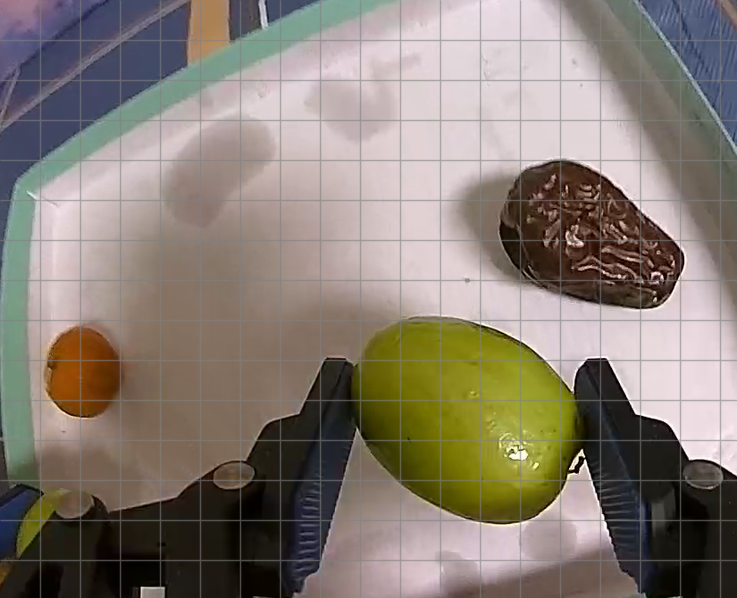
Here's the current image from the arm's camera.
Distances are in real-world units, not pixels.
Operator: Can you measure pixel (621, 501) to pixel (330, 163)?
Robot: approximately 16.5 cm
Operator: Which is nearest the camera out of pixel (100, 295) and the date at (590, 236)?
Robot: the date at (590, 236)
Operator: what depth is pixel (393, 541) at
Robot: approximately 16.3 cm
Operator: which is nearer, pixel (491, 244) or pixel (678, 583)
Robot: pixel (678, 583)
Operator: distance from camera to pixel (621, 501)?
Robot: approximately 7.7 cm
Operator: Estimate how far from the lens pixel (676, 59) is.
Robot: approximately 14.0 cm
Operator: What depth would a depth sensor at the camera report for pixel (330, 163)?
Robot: approximately 20.7 cm
